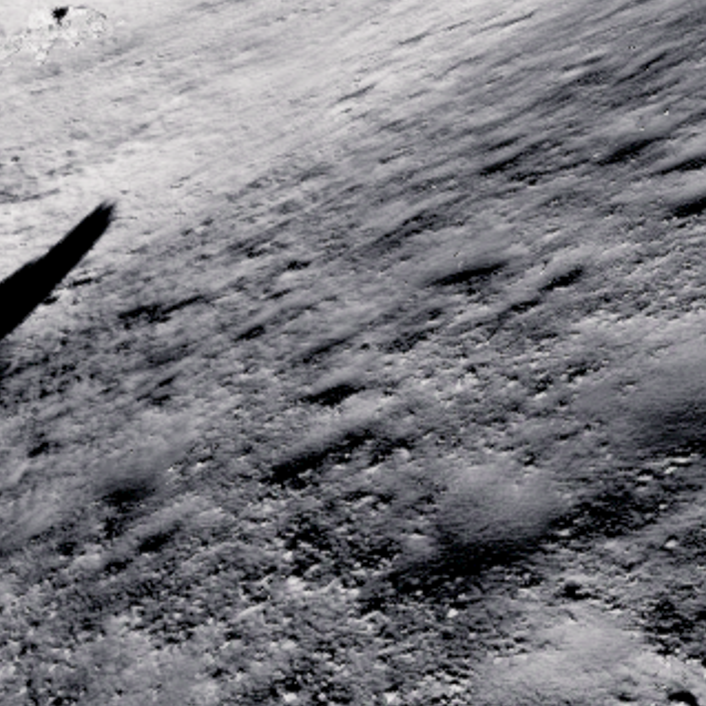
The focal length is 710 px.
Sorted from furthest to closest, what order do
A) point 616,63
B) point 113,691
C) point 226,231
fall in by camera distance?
point 226,231 > point 616,63 > point 113,691

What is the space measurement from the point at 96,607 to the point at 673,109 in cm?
796

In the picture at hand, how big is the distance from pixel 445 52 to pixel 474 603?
60.8ft

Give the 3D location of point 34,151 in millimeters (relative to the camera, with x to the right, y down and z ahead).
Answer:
(-16647, -10615, 37223)

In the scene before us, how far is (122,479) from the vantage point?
7.84m

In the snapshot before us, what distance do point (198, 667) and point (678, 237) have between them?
4.78 m

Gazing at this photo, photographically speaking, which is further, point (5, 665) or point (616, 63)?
point (616, 63)

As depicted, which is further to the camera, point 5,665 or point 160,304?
point 160,304

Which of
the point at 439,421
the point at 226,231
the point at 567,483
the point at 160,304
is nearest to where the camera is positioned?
the point at 567,483

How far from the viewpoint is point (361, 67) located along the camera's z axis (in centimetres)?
2374

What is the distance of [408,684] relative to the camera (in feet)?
11.4

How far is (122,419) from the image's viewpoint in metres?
9.67

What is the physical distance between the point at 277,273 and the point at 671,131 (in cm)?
637

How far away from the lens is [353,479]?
17.6 feet

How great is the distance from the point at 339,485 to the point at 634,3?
1233 cm

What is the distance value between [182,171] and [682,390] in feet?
80.8

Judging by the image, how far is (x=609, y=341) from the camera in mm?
5058

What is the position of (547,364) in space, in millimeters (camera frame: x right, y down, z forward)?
(1462, 75, 5260)

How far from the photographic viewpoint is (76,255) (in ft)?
81.5

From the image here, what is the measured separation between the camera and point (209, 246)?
1695 centimetres

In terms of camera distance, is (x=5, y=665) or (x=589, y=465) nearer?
(x=589, y=465)

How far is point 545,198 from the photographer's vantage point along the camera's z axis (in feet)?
26.2

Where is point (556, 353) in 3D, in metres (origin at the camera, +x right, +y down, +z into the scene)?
(1.55, -0.01, 5.31)
